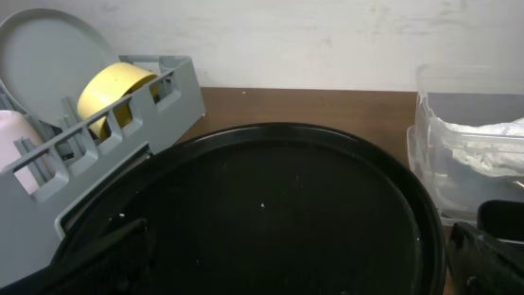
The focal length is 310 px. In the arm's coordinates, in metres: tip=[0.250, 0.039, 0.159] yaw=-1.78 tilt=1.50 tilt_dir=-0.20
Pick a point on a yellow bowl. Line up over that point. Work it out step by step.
Yellow bowl: pixel (120, 78)
Spot straight below the gripper: below the picture
Gap right in the picture ≈ -0.242 m
Gap up in the picture ≈ 0.311 m
Picture right, in the arm's axes = (cos(yaw), sin(yaw)) = (cos(-1.78), sin(-1.78)) = (-0.208, -0.978)
Picture up, in the arm's axes = (-sin(yaw), cos(yaw)) = (0.978, -0.208)
Move = gap right × picture right + gap up × picture up = -0.242 × (-0.208, -0.978) + 0.311 × (0.978, -0.208) = (0.354, 0.172) m
New position = tip + move = (0.250, 0.039) + (0.354, 0.172) = (0.604, 0.211) m
Distance to move = √(0.354² + 0.172²) = 0.394 m
Lined up already (within 0.02 m)? 0.394 ≥ 0.02, so no
